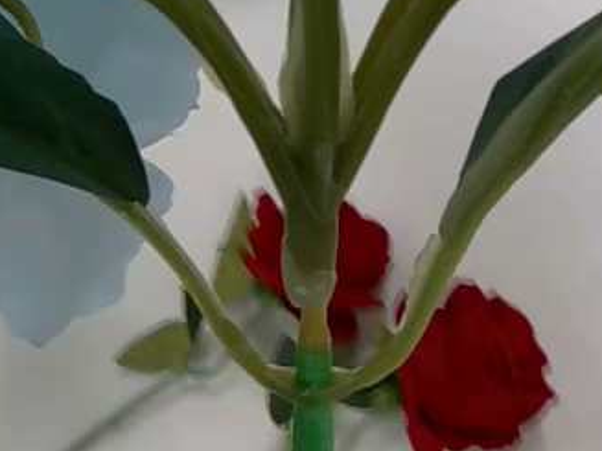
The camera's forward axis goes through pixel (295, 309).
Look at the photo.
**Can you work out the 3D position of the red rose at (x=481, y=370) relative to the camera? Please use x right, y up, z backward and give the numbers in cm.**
(8.4, -2.8, -32.8)

